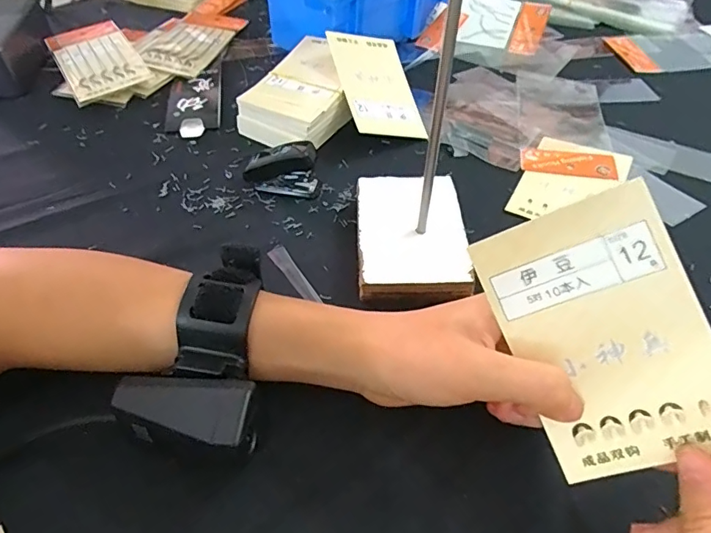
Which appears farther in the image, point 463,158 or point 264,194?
point 463,158

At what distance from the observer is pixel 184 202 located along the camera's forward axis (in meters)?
0.361

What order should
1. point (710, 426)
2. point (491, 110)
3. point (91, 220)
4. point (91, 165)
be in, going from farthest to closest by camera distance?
1. point (491, 110)
2. point (91, 165)
3. point (91, 220)
4. point (710, 426)

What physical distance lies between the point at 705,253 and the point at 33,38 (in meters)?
0.639

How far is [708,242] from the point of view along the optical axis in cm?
34.9

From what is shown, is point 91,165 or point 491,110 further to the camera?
point 491,110

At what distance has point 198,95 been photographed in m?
0.454

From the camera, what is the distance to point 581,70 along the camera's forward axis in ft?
1.652

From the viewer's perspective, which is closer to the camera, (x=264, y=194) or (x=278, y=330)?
(x=278, y=330)

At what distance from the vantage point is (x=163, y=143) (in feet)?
1.350

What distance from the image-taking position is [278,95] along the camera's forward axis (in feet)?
1.303

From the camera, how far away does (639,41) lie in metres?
0.552

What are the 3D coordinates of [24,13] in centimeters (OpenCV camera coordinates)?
(-34.4, -26.3, 48.4)

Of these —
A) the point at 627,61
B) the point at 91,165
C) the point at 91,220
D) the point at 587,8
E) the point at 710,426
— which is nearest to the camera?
the point at 710,426

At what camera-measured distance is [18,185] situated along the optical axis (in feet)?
1.218

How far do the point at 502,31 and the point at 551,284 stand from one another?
44.0 centimetres

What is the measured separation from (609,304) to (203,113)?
0.369 m

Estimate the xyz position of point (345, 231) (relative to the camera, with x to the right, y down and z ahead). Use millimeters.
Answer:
(-8, -25, 342)

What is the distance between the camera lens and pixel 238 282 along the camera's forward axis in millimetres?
238

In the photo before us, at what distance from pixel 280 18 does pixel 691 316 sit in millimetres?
465

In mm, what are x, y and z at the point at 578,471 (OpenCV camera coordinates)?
(94, 87, 214)
